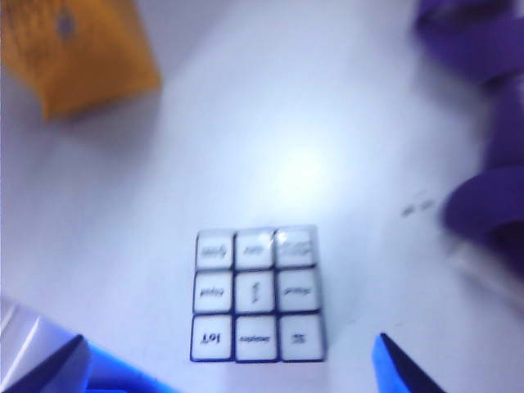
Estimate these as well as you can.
Compared with the fingertips, the yellow paper bag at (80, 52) sits off to the side by 11.3 centimetres to the left.
The yellow paper bag has a depth from the camera of 23.8 centimetres.
